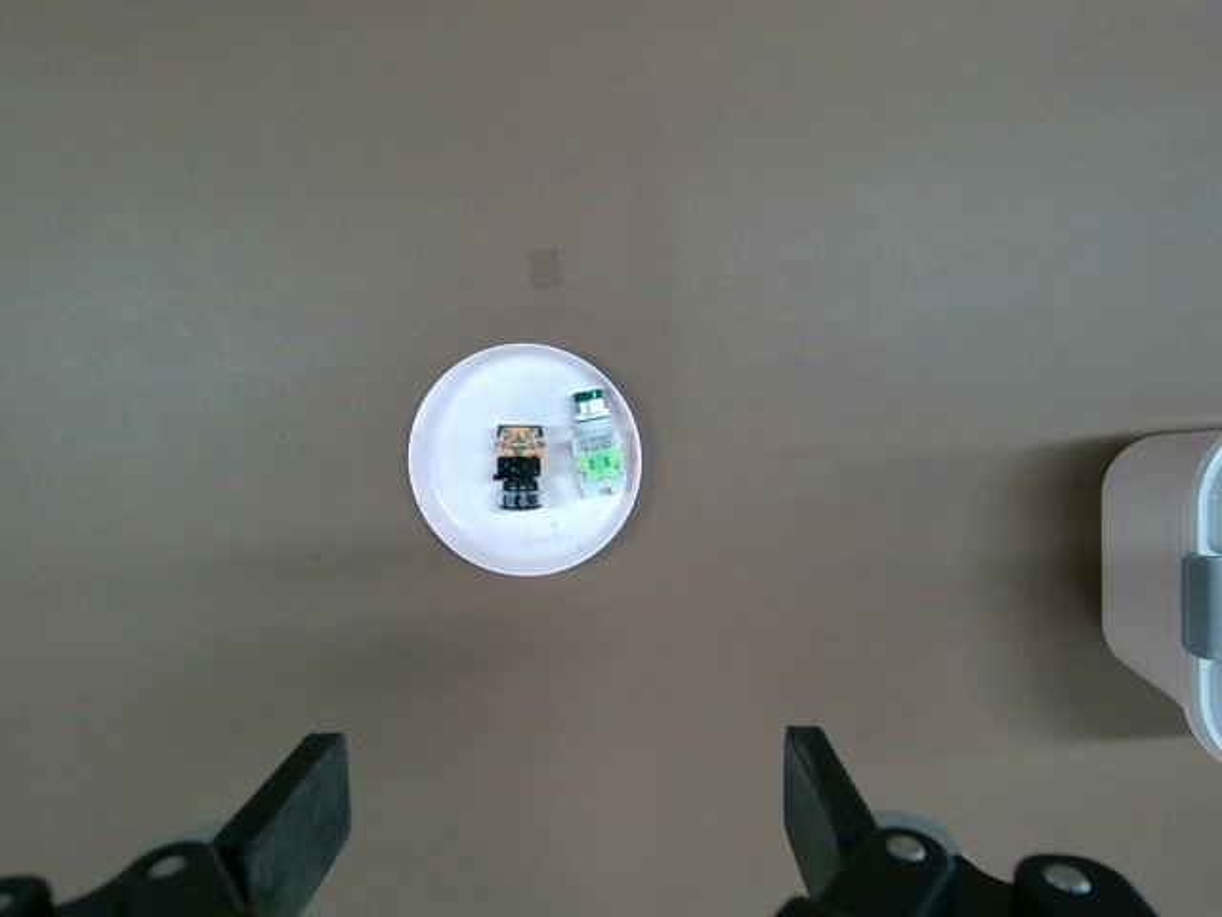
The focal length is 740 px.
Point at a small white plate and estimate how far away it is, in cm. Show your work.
Location: (468, 511)
Edges: (409, 460), (642, 460)
Apparent span = 642 − 409 = 233 px
Physical span ≈ 18.6 cm
Distance = focal length × physical span / apparent span = 740 × 18.6 / 233 = 59.1 cm
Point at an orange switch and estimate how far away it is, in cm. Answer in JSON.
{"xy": [516, 467], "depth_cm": 57.9}
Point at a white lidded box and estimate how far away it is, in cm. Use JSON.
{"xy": [1165, 591], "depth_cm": 49.9}
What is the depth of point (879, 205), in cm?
57.5
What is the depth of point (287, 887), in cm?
12.3
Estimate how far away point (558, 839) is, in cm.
63.5
